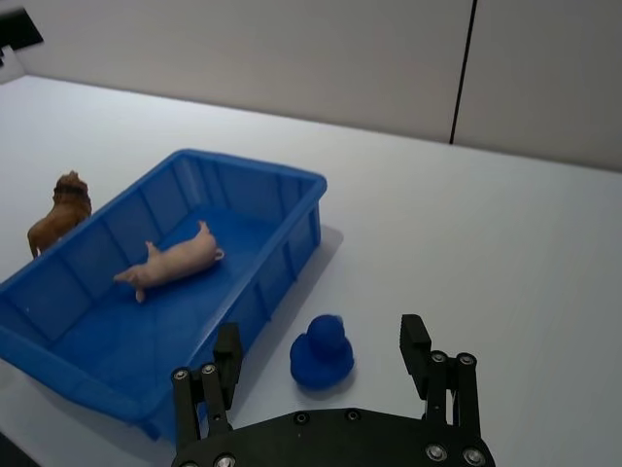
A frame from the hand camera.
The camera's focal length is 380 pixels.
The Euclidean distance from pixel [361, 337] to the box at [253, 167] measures 7.3 in.
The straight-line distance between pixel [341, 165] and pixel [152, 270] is 10.4 in.
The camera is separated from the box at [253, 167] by 14.5 in.
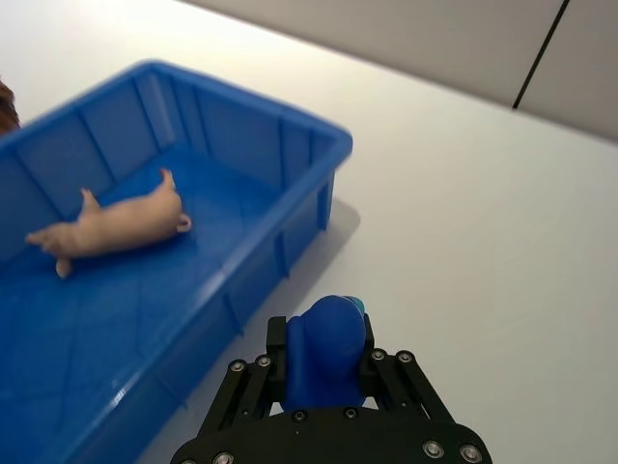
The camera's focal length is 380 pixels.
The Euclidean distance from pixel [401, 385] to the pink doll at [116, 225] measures 7.4 in.
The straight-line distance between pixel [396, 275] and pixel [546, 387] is 4.0 in.
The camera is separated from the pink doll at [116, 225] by 9.1 in.
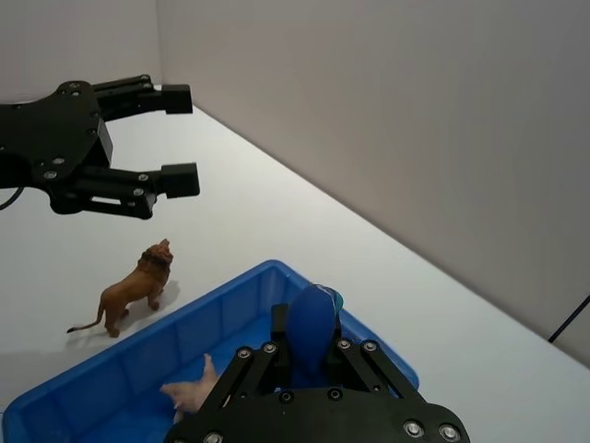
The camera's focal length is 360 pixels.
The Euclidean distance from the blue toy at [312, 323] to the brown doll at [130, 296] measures 10.4 in.
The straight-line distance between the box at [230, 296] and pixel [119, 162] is 15.7 in.
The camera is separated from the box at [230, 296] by 13.3 in.
